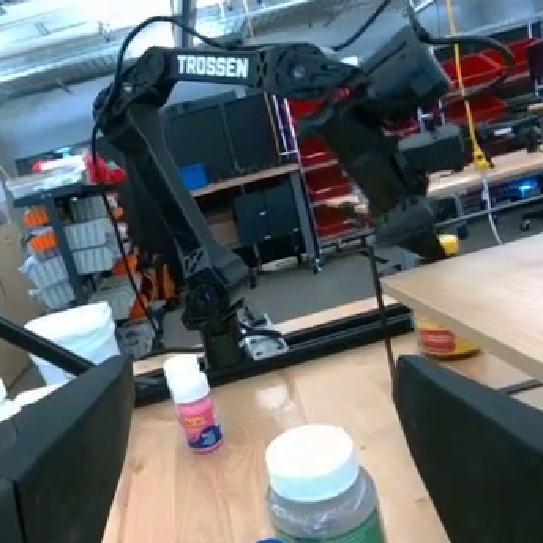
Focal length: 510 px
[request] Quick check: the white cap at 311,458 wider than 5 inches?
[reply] Nope
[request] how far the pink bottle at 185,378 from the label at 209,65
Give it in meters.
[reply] 0.348
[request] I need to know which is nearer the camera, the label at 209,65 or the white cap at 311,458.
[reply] white cap
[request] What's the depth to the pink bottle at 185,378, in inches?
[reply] 20.8
